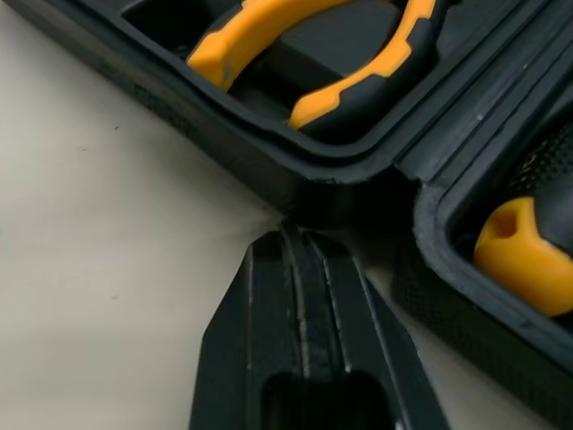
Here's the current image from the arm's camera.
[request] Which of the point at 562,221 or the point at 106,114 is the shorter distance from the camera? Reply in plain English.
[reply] Pretty sure it's the point at 562,221.
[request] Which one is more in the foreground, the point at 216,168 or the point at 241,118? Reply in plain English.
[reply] I'd say the point at 241,118.
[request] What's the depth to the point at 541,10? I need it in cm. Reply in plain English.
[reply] 9.9 centimeters from the camera.
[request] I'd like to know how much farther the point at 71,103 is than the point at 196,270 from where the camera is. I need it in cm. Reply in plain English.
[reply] Approximately 2.7 centimeters.
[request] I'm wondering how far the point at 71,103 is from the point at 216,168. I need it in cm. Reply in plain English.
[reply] It comes to 5.4 centimeters.
